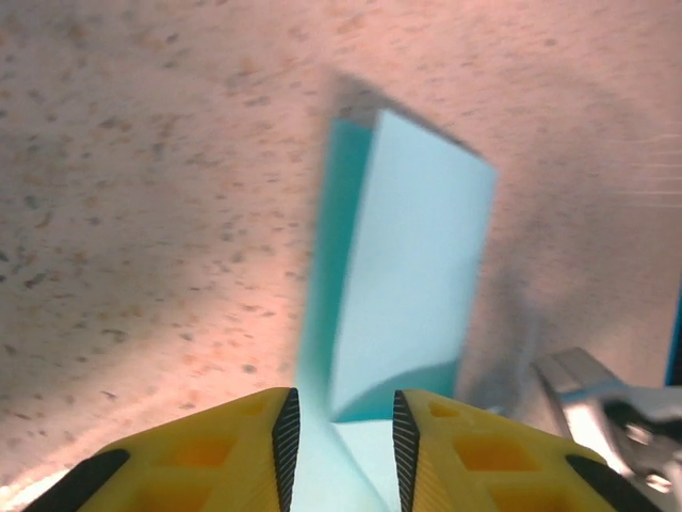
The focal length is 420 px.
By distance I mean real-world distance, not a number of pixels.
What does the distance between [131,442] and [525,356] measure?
0.239 meters

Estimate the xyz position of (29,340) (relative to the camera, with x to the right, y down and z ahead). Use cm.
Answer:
(-6.9, 1.9, 9.1)

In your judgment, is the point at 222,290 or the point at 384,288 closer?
the point at 222,290

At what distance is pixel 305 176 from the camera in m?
0.132

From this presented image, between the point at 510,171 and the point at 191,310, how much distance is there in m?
0.169

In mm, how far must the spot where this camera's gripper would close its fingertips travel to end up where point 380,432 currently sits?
87

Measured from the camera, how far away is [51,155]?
8.9 cm

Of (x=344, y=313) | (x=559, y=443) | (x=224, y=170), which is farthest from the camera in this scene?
(x=344, y=313)

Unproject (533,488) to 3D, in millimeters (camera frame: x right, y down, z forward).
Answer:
(26, 31, 55)

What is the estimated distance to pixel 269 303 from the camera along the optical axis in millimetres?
130

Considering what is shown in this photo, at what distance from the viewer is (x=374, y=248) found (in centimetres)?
15.2

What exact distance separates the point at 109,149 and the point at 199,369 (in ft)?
0.206

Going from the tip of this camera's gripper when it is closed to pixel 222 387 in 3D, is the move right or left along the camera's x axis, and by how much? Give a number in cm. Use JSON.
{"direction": "left", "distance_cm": 3.7}

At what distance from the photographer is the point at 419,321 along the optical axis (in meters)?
0.175

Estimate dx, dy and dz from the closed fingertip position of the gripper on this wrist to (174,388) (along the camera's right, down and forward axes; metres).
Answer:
(-0.047, 0.003, 0.021)

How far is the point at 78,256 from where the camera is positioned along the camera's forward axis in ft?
0.312

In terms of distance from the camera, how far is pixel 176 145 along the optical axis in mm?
105

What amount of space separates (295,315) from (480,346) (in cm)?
12.0

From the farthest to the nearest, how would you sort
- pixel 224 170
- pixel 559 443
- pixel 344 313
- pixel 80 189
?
pixel 344 313, pixel 224 170, pixel 80 189, pixel 559 443

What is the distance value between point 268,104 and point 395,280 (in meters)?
0.080

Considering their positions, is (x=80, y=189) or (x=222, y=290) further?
(x=222, y=290)

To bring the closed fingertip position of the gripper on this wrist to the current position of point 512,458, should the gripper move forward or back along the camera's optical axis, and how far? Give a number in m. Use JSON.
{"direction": "back", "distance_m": 0.027}

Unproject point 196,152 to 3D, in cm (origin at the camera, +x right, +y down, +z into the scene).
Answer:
(-3.8, -2.7, 10.9)

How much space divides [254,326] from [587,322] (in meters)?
0.283

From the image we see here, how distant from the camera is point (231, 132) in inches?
4.49

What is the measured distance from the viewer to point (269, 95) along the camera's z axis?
0.119m
